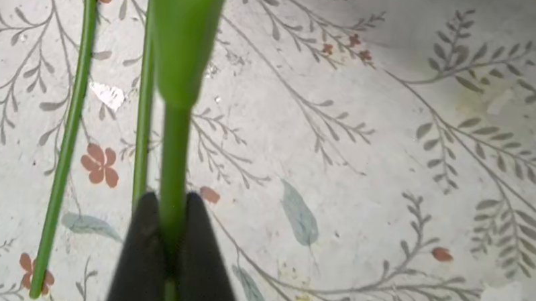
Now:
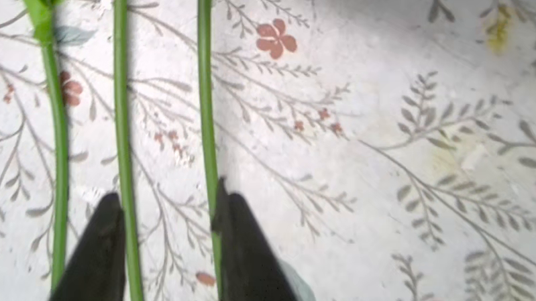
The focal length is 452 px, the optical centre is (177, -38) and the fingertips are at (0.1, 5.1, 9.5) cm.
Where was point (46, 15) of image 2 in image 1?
out of view
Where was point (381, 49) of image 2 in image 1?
out of view
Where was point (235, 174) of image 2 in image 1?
[256, 90]
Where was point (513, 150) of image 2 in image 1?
out of view
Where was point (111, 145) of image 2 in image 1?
[136, 47]
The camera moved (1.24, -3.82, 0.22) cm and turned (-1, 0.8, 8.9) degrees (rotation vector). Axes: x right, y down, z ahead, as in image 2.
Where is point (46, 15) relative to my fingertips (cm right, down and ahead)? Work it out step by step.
In image 1: out of view, so can't triangulate
Depth by eye: about 17.3 cm
Right of the camera = (x - centre x) * depth / focal length = (46 - 177) * 17.3 / 452 = -5.0 cm
Down from the camera = (y - centre y) * depth / focal length = (15 - (-38)) * 17.3 / 452 = 2.0 cm
Offset = (right, down, depth) - fingertips = (-5.0, 2.0, 17.3) - (0.1, 5.1, 9.5) = (-5.1, -3.1, 7.8) cm
Is that point where the fingertips would close? no
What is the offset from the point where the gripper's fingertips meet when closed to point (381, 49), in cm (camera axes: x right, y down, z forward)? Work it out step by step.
In image 1: out of view, so can't triangulate
Depth by eye: about 15.7 cm
Right of the camera = (x - centre x) * depth / focal length = (381 - 177) * 15.7 / 452 = 7.1 cm
Down from the camera = (y - centre y) * depth / focal length = (49 - (-38)) * 15.7 / 452 = 3.0 cm
Offset = (right, down, depth) - fingertips = (7.1, 3.0, 15.7) - (0.1, 5.1, 9.5) = (7.0, -2.1, 6.2) cm
Is that point where the fingertips would close? no
